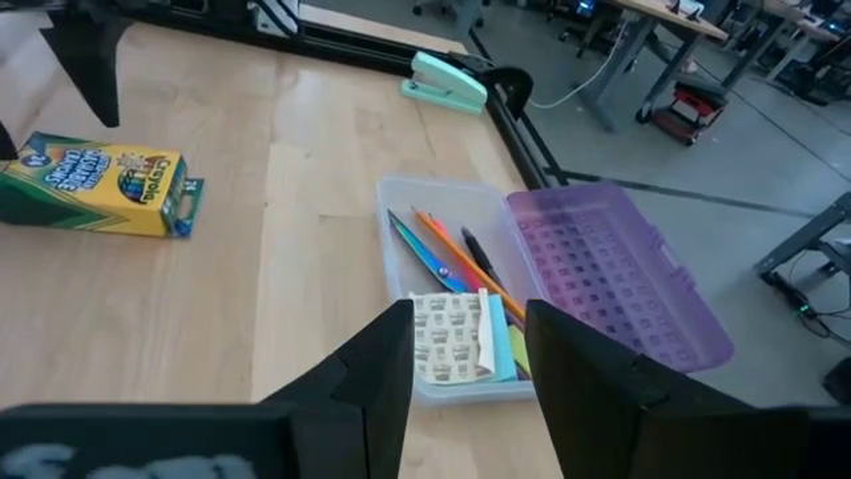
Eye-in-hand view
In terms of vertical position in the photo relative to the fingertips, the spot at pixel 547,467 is further down.
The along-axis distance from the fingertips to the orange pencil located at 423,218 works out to 0.294 m.
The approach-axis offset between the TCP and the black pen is 0.280 m.
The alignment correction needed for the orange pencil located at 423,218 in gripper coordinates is 0.015 m left and 0.068 m down.
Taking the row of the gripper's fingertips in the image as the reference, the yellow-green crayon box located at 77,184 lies above it.
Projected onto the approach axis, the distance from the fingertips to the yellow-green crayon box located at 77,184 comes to 0.193 m.
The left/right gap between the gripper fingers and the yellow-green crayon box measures 0.253 m left.
